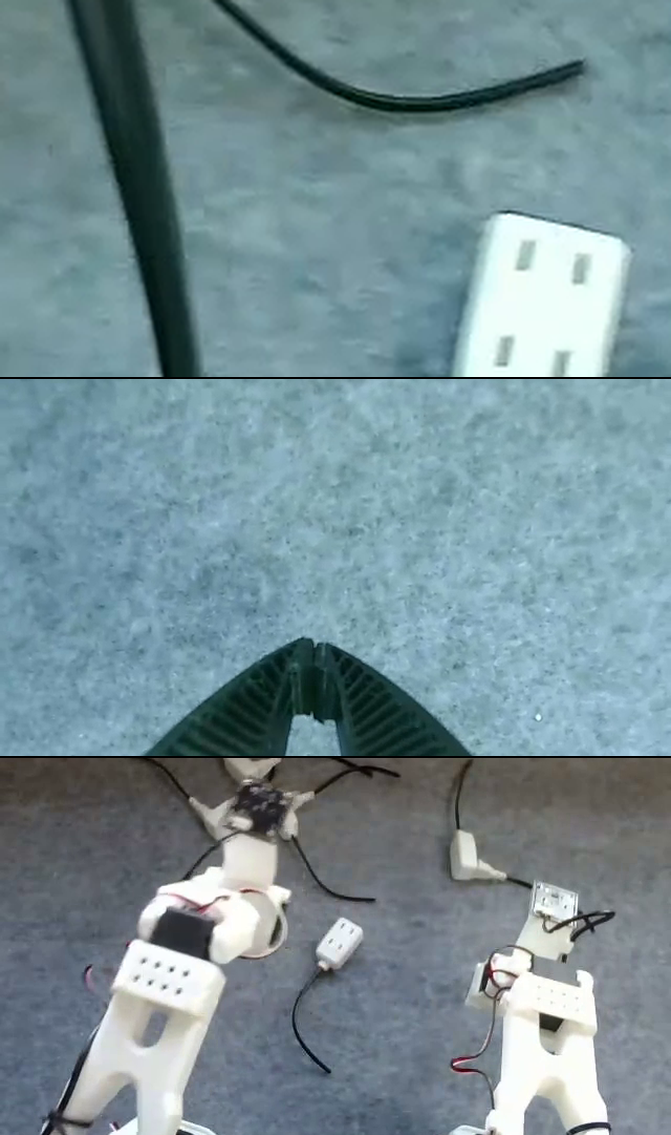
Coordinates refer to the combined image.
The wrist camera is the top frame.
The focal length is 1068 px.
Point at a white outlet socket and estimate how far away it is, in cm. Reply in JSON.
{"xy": [541, 335], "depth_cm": 22.7}
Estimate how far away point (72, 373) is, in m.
0.254
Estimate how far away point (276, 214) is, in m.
0.261
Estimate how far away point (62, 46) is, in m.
0.276
